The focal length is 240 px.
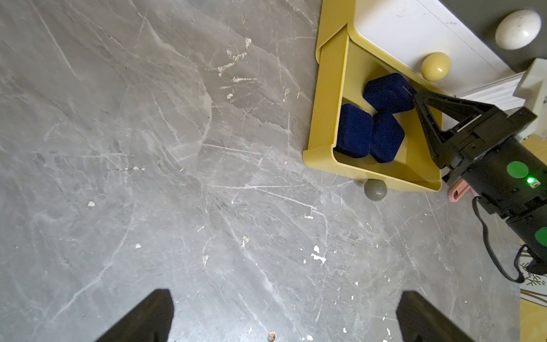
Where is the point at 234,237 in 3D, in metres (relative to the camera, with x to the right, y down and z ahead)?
(-0.041, 0.065, 0.255)

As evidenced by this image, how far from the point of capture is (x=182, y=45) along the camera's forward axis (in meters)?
0.249

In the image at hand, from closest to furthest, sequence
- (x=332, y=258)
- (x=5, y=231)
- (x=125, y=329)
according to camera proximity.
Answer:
(x=125, y=329) → (x=5, y=231) → (x=332, y=258)

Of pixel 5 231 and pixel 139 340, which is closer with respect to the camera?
pixel 139 340

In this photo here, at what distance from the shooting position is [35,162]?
0.193 m

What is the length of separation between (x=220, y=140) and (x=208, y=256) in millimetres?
112

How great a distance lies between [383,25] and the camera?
0.234 m

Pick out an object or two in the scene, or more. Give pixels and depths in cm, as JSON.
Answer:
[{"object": "open yellow drawer", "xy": [326, 109], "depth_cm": 27.4}, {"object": "comb", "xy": [458, 191], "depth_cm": 44.6}]

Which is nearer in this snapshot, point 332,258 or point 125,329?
point 125,329

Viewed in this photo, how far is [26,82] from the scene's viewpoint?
0.637ft

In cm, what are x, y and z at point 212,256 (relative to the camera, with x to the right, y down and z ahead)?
(-6.1, 8.0, 24.4)

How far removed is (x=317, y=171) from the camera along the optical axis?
31.1cm

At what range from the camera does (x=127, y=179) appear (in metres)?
0.219

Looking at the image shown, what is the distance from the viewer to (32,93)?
19.5 centimetres

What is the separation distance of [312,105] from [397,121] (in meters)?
0.157

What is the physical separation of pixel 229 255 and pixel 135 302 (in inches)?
3.43

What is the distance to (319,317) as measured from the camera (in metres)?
0.294

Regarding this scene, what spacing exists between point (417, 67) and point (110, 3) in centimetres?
32.5
